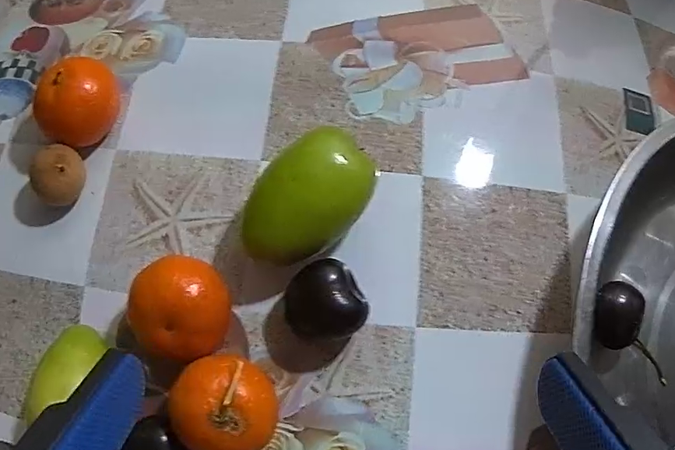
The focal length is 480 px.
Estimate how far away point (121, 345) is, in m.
0.17
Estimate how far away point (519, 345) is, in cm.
17.4
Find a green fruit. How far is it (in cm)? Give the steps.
Pixel: (318, 186)
Opposite edges: (257, 258), (355, 142)
Span in pixels = √((355 − 257)² + (258 − 142)²) = 152 px
Physical span ≈ 5.2 cm
Depth = focal length × physical span ÷ span in pixels = 480 × 5.2 ÷ 152 = 16.4 cm
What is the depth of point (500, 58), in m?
0.21
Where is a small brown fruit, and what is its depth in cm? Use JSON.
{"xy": [58, 172], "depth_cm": 16.8}
